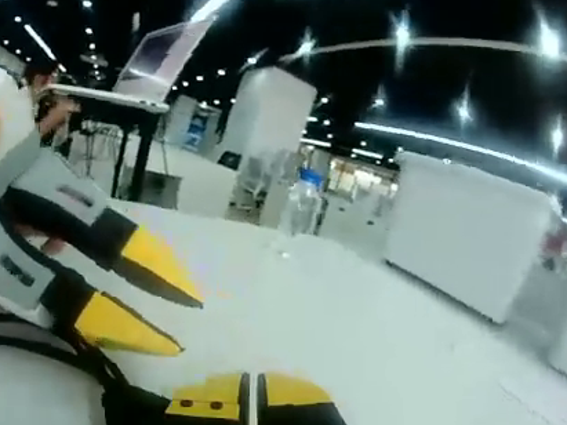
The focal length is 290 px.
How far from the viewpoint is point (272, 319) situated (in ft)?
0.846

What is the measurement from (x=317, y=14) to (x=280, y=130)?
2.131 metres

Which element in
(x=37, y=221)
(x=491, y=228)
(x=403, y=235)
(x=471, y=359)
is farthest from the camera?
(x=403, y=235)

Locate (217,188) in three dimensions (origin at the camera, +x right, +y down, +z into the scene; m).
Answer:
(-0.475, -0.177, 2.068)

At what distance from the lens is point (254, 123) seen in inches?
178.44

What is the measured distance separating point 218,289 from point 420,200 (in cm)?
53.5

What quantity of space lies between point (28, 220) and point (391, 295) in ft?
1.592

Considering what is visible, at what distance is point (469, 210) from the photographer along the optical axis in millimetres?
526

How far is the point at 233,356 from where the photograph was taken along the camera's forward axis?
0.185m

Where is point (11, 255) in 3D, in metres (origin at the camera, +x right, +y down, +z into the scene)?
(-0.133, 0.019, 0.096)

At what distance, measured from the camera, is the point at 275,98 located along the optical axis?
15.111 ft

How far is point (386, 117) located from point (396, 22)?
2338 millimetres

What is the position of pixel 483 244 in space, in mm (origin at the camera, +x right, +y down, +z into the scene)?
(412, 58, 495)

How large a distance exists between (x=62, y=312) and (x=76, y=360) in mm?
45

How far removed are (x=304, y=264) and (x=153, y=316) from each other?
11.92 inches

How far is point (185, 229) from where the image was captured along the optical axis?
0.426m

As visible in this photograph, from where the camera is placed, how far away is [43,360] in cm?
10.3

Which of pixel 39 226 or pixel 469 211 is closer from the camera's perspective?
pixel 39 226

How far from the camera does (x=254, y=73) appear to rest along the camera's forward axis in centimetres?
467.5

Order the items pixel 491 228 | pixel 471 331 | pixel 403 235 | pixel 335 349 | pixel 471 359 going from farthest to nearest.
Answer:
pixel 403 235 → pixel 491 228 → pixel 471 331 → pixel 471 359 → pixel 335 349

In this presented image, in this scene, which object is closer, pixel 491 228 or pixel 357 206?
pixel 491 228

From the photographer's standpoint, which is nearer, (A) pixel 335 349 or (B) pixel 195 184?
(A) pixel 335 349

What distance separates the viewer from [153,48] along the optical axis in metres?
0.658
